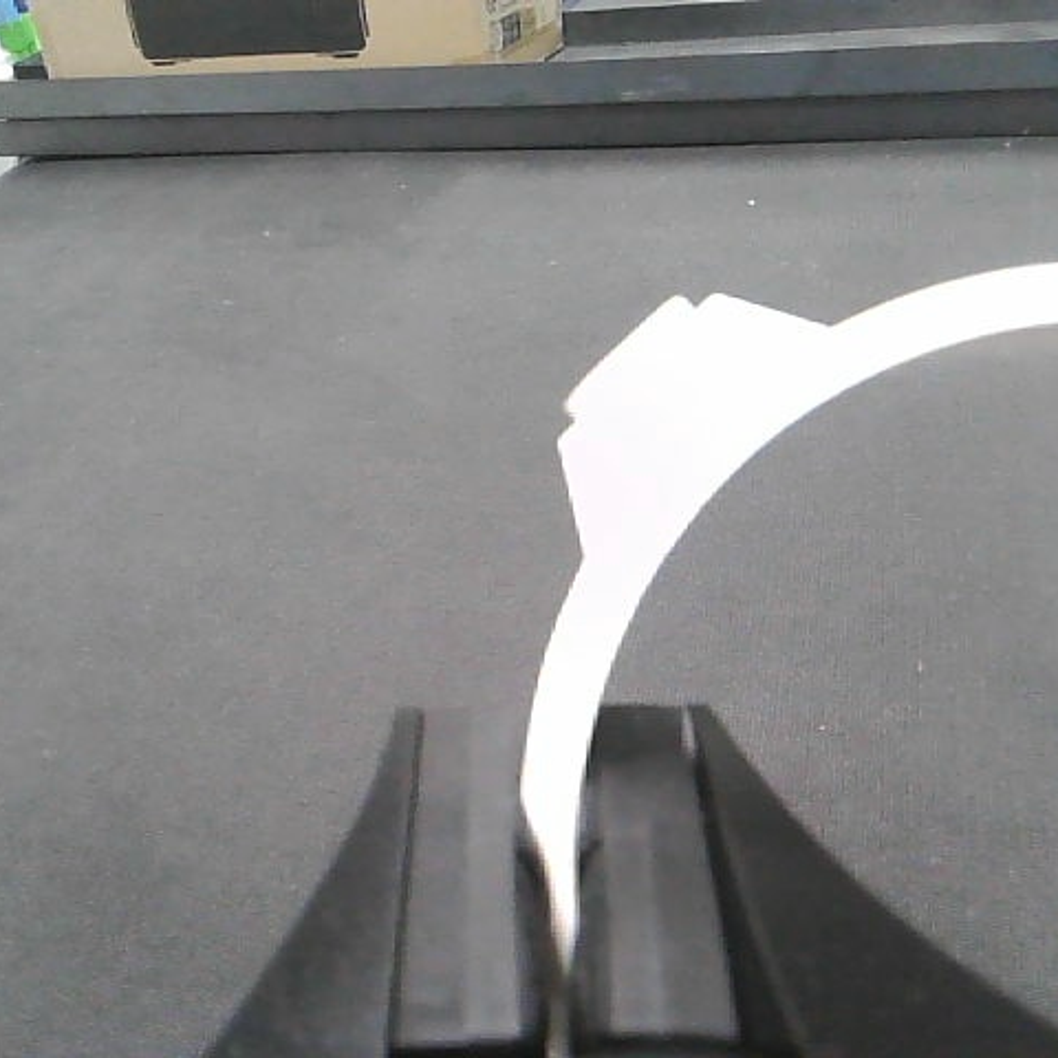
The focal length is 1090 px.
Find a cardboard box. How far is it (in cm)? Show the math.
Position in the image: (93, 38)
Edge pixels: (42, 38), (558, 38)
Size in pixels = 558 - 42 = 516 px
Real size ≈ 49.0 cm
Distance = focal length * real size / size in pixels = 1090 * 49.0 / 516 = 103.5 cm
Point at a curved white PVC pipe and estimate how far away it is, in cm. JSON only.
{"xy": [710, 380], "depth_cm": 15.4}
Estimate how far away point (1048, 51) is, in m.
0.815
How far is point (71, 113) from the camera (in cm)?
105.7
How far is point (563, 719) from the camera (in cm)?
10.4
